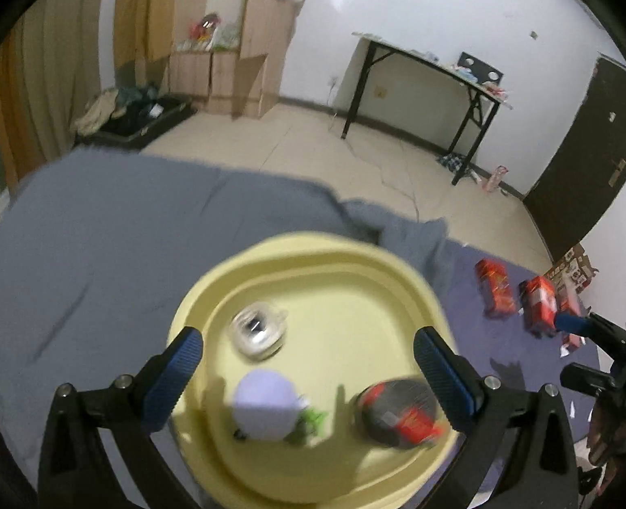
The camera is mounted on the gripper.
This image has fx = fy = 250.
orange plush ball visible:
no
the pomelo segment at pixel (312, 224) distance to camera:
no pomelo segment visible
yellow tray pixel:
(350, 250)
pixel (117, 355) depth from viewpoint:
167 millimetres
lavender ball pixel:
(265, 410)
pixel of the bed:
(106, 233)
